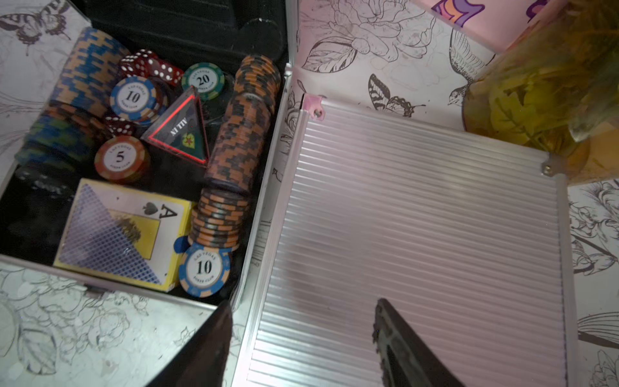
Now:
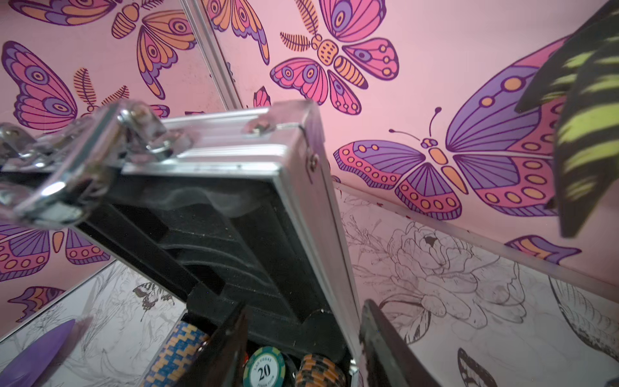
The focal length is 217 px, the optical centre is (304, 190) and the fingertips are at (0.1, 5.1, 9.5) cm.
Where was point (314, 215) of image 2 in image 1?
out of view
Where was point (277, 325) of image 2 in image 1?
[212, 33]
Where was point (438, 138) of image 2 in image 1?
out of view
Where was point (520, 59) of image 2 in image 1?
out of view
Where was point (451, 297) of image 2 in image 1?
[376, 40]
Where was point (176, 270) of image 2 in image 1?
out of view
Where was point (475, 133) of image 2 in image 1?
out of view
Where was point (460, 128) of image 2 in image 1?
out of view
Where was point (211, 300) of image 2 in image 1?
[123, 9]
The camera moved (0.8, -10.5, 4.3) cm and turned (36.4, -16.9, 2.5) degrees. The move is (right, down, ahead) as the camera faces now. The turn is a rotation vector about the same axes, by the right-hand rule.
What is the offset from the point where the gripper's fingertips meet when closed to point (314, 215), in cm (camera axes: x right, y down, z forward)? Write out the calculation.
Match in image 1: out of view, so can't triangulate
Depth by eye ≈ 7.1 cm
Right of the camera = (x − centre x) × depth ÷ focal length = (314 − 304) × 7.1 ÷ 217 = 0.3 cm
Down from the camera = (y − centre y) × depth ÷ focal length = (215 − 190) × 7.1 ÷ 217 = 0.8 cm
Offset = (right, down, depth) − fingertips = (0.3, 0.8, 7.1) − (0.1, 5.1, 9.5) = (0.2, -4.3, -2.4) cm
If I closed now, would that point be between the fingertips? no
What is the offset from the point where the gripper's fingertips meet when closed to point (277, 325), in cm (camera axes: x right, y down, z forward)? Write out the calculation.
Match in image 1: (212, 33)
Lens distortion: small, but non-square pixels can throw off triangulation
Depth by eye ≈ 21.0 cm
Right of the camera ≈ -2.5 cm
Down from the camera ≈ 12.2 cm
Offset = (right, down, depth) − fingertips = (-2.5, 12.2, 21.0) − (0.1, 5.1, 9.5) = (-2.6, 7.1, 11.5) cm
If I closed now, would that point be between the fingertips? no
